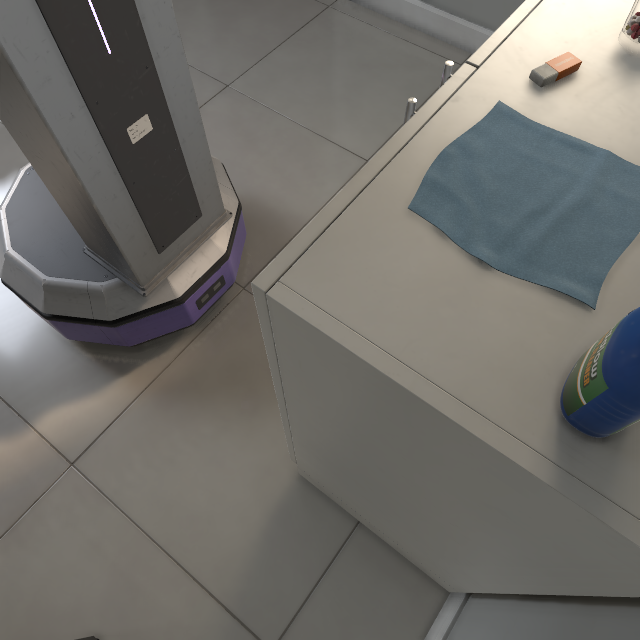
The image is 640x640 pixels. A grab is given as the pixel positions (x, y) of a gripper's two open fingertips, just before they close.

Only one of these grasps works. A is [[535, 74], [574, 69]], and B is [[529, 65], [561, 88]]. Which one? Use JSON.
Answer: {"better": "B", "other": "too_narrow"}

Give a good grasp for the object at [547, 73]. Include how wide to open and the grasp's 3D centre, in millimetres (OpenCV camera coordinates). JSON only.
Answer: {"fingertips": [[540, 62], [568, 82]], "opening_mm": 45, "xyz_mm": [276, -292, 595]}

